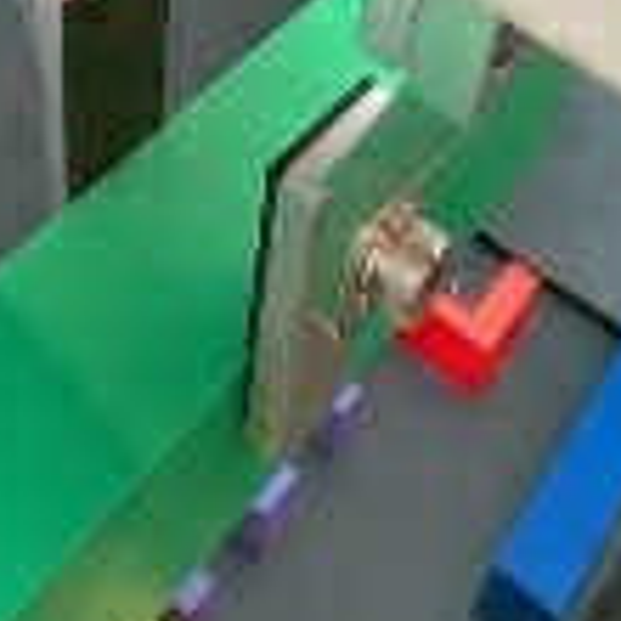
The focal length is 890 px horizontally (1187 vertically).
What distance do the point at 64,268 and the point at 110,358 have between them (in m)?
0.017

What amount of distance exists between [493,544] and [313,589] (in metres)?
0.107

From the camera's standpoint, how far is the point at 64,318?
0.469 feet

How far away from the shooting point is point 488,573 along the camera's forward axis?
46.8 centimetres

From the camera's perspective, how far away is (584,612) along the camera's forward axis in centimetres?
50.0

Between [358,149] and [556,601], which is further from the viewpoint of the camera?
[556,601]

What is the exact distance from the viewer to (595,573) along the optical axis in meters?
0.516

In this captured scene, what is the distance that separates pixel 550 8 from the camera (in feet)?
0.226

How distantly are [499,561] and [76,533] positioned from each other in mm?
373

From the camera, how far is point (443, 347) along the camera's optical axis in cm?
57.9

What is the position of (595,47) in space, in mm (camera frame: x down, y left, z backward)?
(-13, -19, -69)

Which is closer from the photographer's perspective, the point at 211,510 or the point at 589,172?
the point at 211,510

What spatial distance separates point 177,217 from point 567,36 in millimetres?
100

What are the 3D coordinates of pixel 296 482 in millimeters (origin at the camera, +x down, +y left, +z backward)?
(76, 8, -520)

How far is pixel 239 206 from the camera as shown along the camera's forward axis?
6.50 inches

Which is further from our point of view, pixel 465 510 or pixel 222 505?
pixel 465 510

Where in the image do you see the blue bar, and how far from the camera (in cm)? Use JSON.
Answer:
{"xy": [589, 493], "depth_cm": 49.9}

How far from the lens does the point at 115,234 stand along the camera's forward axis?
6.12 inches
